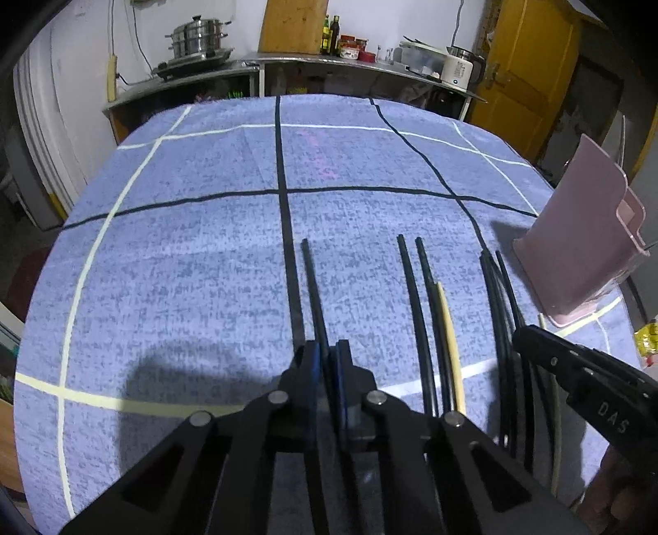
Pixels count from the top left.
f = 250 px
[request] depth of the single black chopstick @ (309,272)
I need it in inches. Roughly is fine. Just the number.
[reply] 6
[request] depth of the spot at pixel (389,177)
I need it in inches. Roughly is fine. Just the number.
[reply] 9
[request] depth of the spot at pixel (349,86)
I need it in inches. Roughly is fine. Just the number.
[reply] 43
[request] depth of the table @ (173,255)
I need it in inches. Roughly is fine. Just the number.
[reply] 6
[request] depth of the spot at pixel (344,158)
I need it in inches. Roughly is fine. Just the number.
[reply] 9
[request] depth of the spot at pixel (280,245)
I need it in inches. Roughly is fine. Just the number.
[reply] 6
